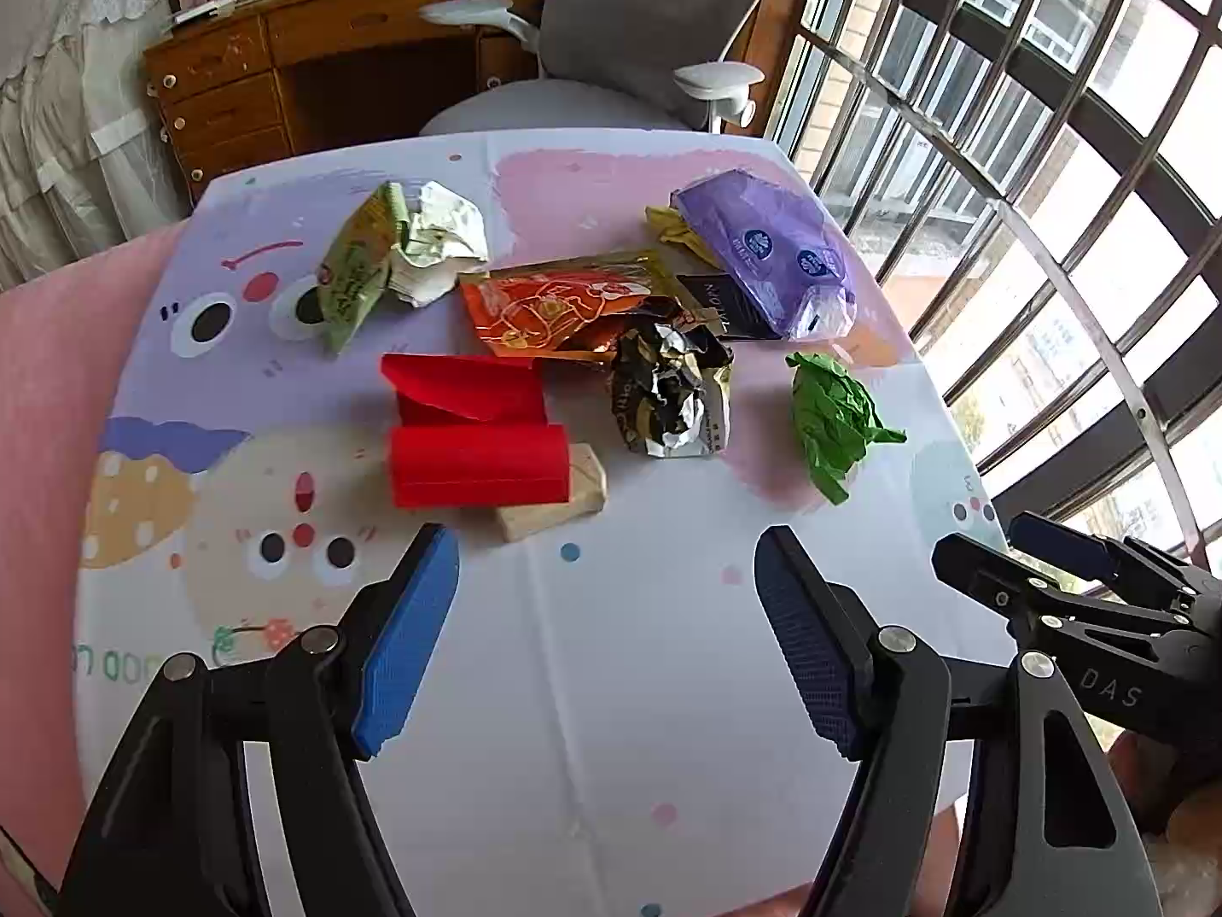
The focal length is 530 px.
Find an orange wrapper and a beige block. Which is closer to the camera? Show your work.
Orange wrapper: pixel (547, 310), depth ≈ 32.1 cm
Beige block: pixel (519, 522), depth ≈ 25.4 cm
Comparison: 25.4 < 32.1
Closer to the camera: beige block
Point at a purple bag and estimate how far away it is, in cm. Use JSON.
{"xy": [765, 233], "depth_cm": 34.7}
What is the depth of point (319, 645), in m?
0.071
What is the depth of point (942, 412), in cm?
35.1
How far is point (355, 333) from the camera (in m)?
0.333
